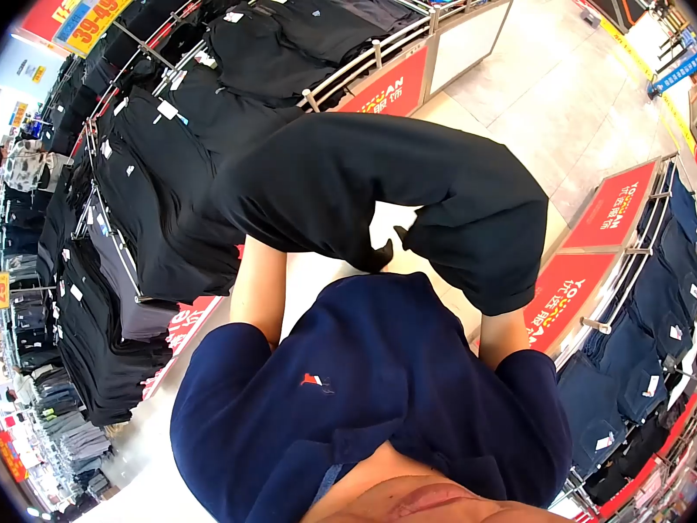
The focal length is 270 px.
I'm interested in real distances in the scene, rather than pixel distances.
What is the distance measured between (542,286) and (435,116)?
110.7 cm

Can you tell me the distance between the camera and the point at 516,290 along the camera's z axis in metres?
0.31

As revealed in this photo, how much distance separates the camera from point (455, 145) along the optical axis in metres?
0.24

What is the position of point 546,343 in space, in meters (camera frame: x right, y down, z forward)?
(0.717, 0.300, 0.746)

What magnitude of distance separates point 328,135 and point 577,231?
156.7 cm

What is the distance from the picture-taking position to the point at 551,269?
1096 millimetres

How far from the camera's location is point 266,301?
0.38 m

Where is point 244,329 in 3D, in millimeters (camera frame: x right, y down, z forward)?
(-145, 93, 343)

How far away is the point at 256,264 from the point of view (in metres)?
0.37

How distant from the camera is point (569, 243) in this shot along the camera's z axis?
3.600 ft

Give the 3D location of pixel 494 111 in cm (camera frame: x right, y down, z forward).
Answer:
(91.6, -94.8, 131.2)

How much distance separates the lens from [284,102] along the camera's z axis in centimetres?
69.3

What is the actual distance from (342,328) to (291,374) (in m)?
0.10

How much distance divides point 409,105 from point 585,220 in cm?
119.4

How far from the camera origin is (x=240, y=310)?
38.1cm

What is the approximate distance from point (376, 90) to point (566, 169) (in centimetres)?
134.4

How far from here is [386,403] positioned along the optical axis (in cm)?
23.0

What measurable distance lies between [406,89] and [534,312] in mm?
1164
